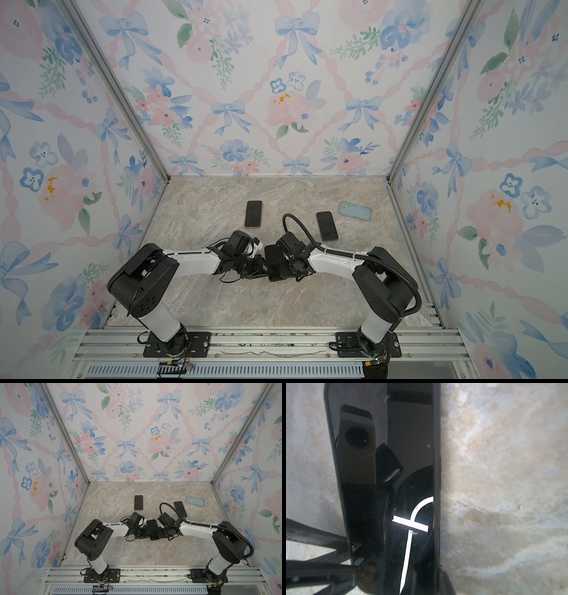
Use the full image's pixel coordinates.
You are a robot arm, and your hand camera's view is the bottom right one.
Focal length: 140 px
fingertip plane to the phone at pixel 386,485 ... 2.8 centimeters
the phone at pixel 386,485 left/right from fingers ... Left: 2.7 centimeters
Tool tip up/down in camera frame to the phone at pixel 386,485 ... Up
